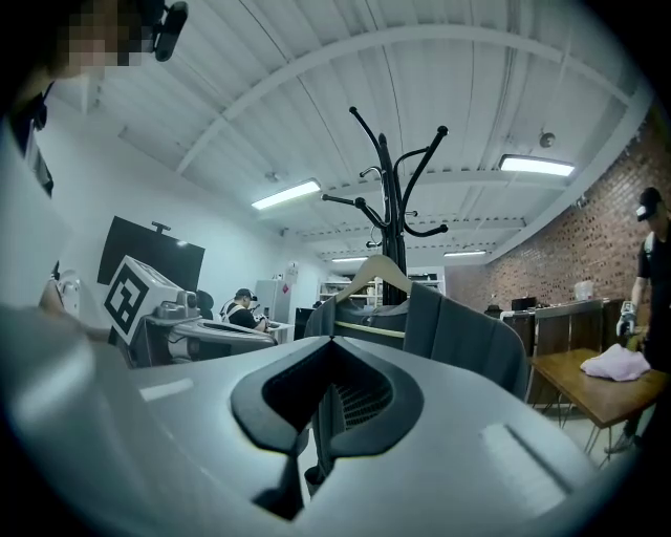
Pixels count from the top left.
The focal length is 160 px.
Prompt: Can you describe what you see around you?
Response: You are in a bright indoor room with a white ribbed ceiling, white walls on the left and a brick wall on the right. A garment on a hanger is in front of a black stand, and a wooden table stands to the right. Several people are around the room, including one seated in the background and one standing at the right edge.

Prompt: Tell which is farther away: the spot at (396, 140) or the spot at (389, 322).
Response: The spot at (396, 140).

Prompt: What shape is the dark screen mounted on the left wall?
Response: Rectangular

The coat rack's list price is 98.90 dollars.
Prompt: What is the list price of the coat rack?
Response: 98.90 dollars

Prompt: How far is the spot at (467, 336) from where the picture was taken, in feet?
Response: 0.5 ft.

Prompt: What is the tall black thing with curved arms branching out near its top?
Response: It is a coat rack.

